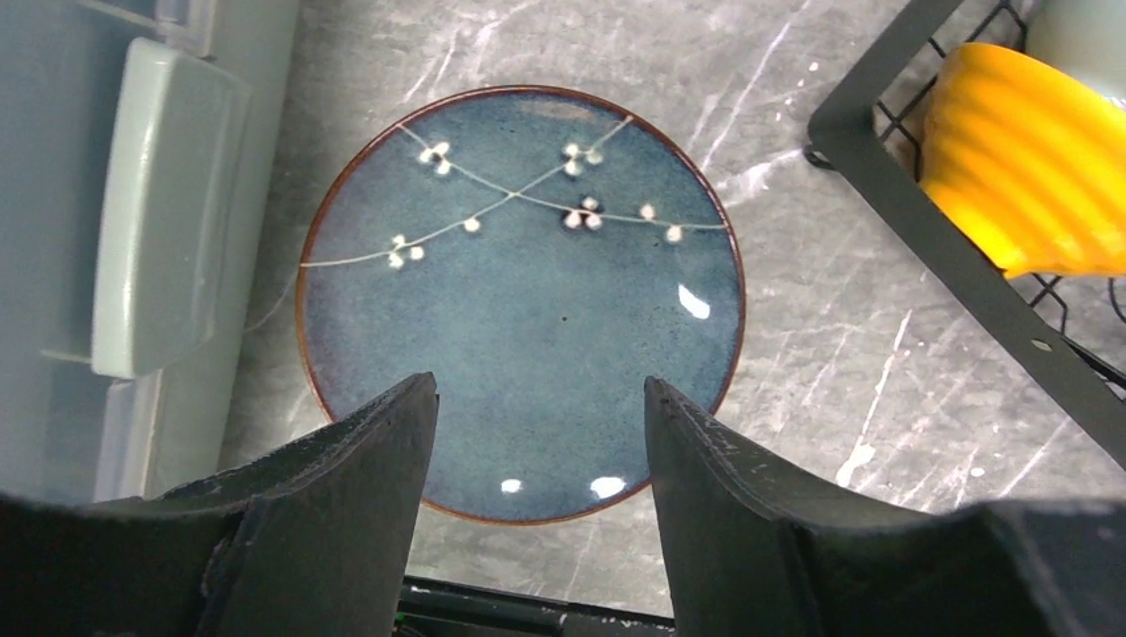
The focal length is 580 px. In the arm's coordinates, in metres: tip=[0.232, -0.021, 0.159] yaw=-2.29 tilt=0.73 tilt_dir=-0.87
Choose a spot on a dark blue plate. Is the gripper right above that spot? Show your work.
Dark blue plate: pixel (522, 268)
Where the gripper would land: (513, 309)
Offset right in the image: about 0.005 m
Offset up in the image: about 0.020 m
Image right, in the arm's axes = (cos(yaw), sin(yaw)) = (cos(-2.29), sin(-2.29)) = (-0.659, -0.752)
Image up, in the arm's axes = (-sin(yaw), cos(yaw)) = (0.752, -0.659)
Move = offset right * image right + offset up * image up = 0.005 * (-0.659, -0.752) + 0.020 * (0.752, -0.659) = (0.012, -0.017) m
New position = tip + move = (0.232, -0.021) + (0.012, -0.017) = (0.244, -0.038) m
Distance to move = sqrt(0.012^2 + (-0.017)^2) = 0.021 m
Lined up (within 0.02 m)? 0.021 >= 0.02, so no
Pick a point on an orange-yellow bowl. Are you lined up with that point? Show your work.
Orange-yellow bowl: pixel (1021, 133)
Where the gripper would land: (513, 309)
Offset right in the image: about 0.180 m
Offset up in the image: about 0.077 m
Image right, in the arm's axes = (cos(yaw), sin(yaw)) = (cos(-2.29), sin(-2.29)) = (-0.659, -0.752)
Image up, in the arm's axes = (-sin(yaw), cos(yaw)) = (0.752, -0.659)
Move = offset right * image right + offset up * image up = 0.180 * (-0.659, -0.752) + 0.077 * (0.752, -0.659) = (-0.061, -0.186) m
New position = tip + move = (0.232, -0.021) + (-0.061, -0.186) = (0.171, -0.207) m
Distance to move = sqrt((-0.061)^2 + (-0.186)^2) = 0.196 m
Lined up (within 0.02 m)? 0.196 >= 0.02, so no
